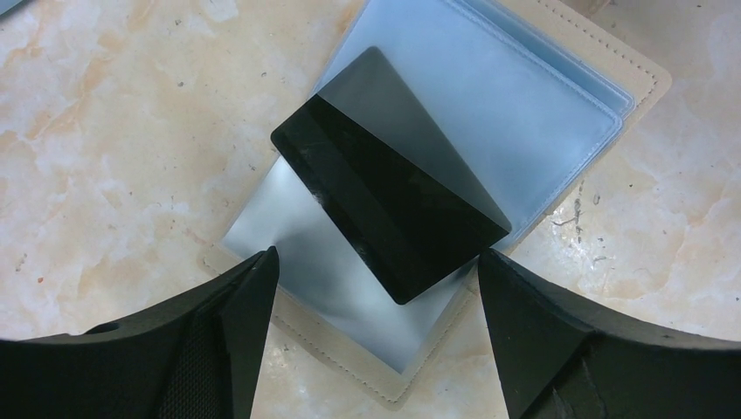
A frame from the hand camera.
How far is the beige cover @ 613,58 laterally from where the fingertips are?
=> With respect to the gripper tips, the lateral displacement of the beige cover @ 613,58 is 9.4 cm to the right.
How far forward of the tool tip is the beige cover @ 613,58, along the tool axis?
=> Moving straight along its axis, the tool tip reaches the level of the beige cover @ 613,58 after 6.0 cm.
